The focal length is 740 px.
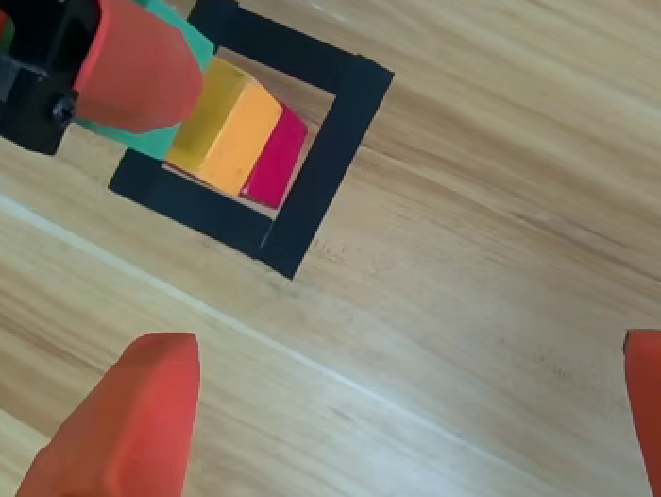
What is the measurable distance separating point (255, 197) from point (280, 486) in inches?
5.02

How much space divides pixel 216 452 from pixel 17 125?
217 millimetres

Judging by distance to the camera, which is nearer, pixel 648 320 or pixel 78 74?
pixel 78 74

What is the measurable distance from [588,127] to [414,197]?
79 mm

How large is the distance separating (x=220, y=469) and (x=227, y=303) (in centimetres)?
7.5

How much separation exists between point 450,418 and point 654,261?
0.107 meters

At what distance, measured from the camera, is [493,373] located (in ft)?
1.009

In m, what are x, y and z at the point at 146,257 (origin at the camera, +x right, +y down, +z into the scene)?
(-0.085, 0.005, 0.353)

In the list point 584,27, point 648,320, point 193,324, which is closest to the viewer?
point 648,320

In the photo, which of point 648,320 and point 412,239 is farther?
point 412,239

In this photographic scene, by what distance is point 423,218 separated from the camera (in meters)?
0.324

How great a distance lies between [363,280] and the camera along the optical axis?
32.7cm

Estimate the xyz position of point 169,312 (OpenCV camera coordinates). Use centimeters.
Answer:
(-7.4, 3.0, 34.7)

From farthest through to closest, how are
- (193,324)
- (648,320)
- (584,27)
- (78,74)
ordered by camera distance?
(193,324) → (584,27) → (648,320) → (78,74)

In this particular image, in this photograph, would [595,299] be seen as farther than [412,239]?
No

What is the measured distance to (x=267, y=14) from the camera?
0.354 meters

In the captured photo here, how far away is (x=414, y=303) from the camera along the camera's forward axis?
0.320m

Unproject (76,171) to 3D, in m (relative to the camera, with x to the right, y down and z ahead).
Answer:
(-0.121, -0.036, 0.368)

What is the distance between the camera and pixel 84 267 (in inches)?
14.20

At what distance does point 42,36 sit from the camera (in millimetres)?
161

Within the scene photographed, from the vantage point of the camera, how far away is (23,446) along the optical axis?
14.04 inches

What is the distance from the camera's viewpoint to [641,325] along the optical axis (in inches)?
11.63

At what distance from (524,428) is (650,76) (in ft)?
0.514
